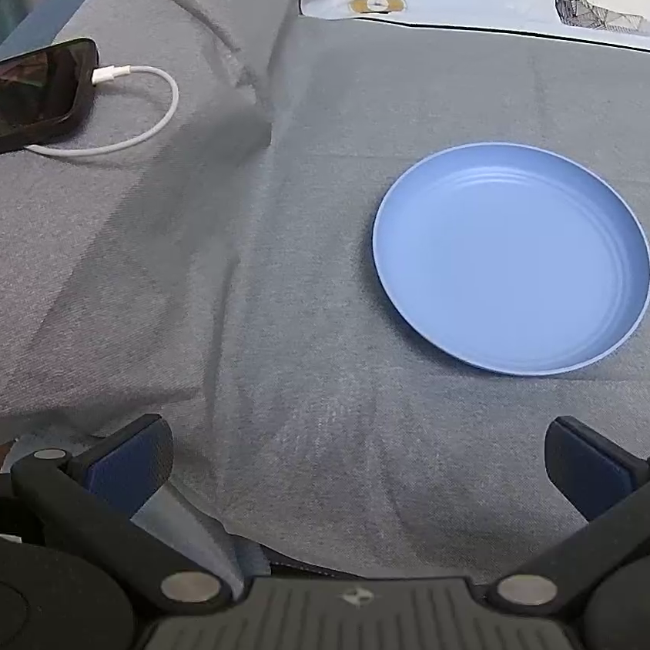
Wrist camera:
The blue plate at (509, 256) is approximately 19.6 centimetres in width.
The 3D distance between the blue plate at (509, 256) and the phone at (25, 99) comes to 32.8 centimetres.
Looking through the camera, the phone at (25, 99) is about 26.7 centimetres away.
